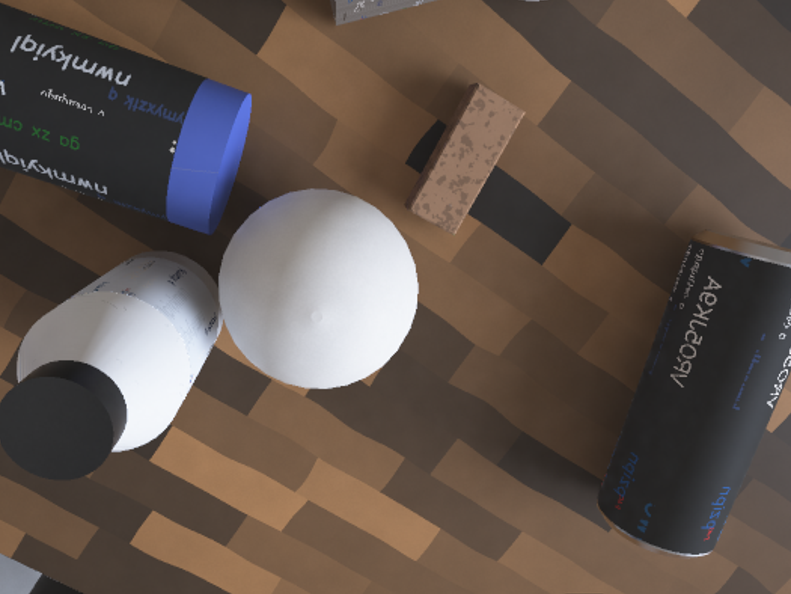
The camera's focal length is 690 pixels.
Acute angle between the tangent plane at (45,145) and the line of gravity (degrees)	66°
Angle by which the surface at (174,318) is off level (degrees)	90°
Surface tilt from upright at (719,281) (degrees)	35°
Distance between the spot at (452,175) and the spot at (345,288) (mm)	75 millimetres
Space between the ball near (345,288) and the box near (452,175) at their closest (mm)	11 millimetres
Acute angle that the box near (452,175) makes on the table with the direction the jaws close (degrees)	61°
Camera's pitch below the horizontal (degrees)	75°
